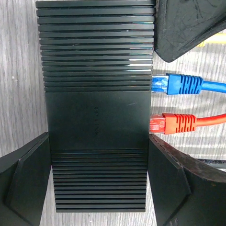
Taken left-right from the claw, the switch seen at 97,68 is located 0.1 cm to the right.
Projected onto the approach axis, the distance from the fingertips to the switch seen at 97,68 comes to 1.5 cm.
